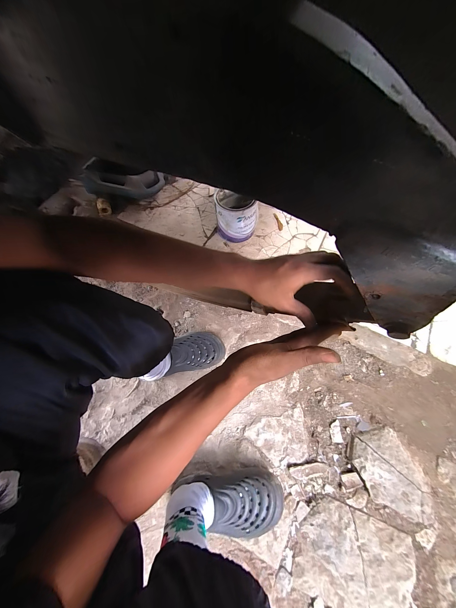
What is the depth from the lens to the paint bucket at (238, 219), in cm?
80.0
